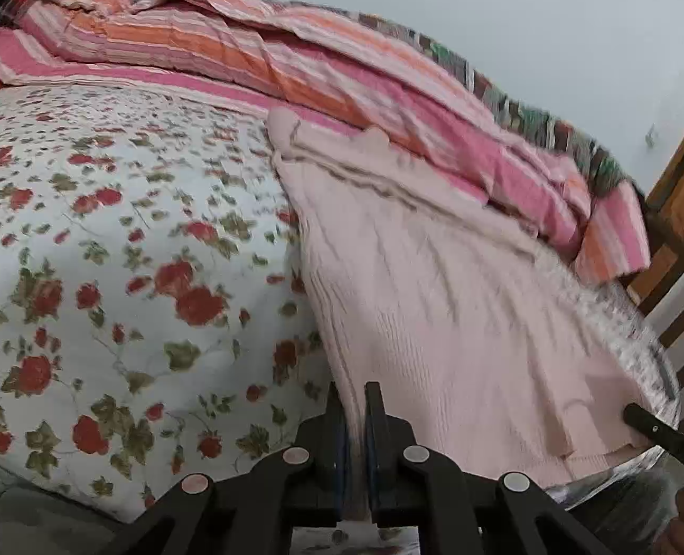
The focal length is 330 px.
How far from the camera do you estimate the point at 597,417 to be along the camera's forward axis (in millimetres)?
195

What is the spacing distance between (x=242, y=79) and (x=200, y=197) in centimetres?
41.5

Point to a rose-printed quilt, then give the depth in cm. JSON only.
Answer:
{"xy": [93, 270], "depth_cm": 12.6}

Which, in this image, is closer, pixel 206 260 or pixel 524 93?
pixel 206 260

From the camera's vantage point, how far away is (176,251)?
0.508 ft

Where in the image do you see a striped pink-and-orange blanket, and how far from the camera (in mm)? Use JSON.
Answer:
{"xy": [305, 75], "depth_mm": 470}

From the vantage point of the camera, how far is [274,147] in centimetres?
32.6

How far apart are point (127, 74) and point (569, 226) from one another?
99.1 cm

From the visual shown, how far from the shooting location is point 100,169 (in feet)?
0.567

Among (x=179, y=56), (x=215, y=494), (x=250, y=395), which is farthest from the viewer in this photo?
(x=179, y=56)

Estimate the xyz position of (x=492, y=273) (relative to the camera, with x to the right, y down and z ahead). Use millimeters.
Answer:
(135, -6, 272)

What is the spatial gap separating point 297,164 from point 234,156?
0.058 metres

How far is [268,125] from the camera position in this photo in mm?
359

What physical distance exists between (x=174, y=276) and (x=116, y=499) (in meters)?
0.107

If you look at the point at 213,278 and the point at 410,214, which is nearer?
the point at 213,278

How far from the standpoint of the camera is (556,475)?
0.502 feet

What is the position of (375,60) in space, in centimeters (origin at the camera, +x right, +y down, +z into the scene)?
(5.3, -37.7, 47.0)

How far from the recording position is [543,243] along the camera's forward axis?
711 mm

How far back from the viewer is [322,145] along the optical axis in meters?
0.326
